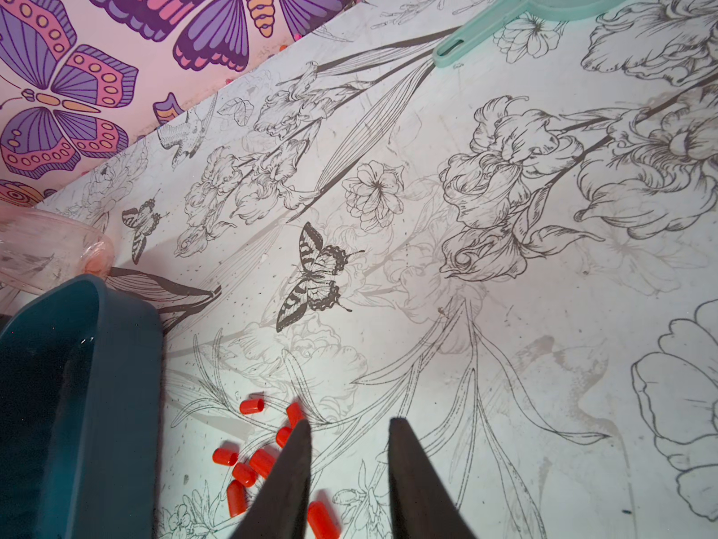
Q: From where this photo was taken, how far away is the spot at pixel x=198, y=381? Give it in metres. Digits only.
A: 0.259
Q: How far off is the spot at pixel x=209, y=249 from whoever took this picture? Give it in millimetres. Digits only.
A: 307
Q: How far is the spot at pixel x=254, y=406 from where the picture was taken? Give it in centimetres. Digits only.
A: 22.8
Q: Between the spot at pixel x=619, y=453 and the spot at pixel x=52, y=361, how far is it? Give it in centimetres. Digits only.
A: 47.1
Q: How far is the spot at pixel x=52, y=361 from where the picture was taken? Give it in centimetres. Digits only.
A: 30.5
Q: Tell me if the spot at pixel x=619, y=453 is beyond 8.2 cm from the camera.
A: Yes
